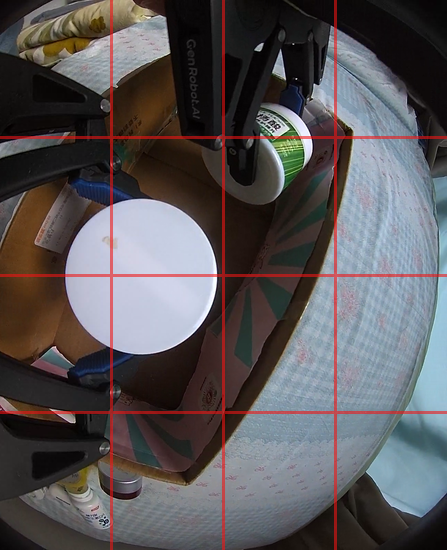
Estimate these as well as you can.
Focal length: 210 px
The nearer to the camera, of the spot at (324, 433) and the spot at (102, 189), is the spot at (102, 189).
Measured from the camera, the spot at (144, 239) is 8.5 centimeters away.
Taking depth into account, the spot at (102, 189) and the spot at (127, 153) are 10.6 centimeters apart.
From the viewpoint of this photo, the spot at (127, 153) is 14.8 centimeters away.
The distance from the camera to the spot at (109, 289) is 8.0 centimeters.
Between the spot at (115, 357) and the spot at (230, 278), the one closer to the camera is the spot at (115, 357).
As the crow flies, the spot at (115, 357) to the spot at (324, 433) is 31.5 centimeters.
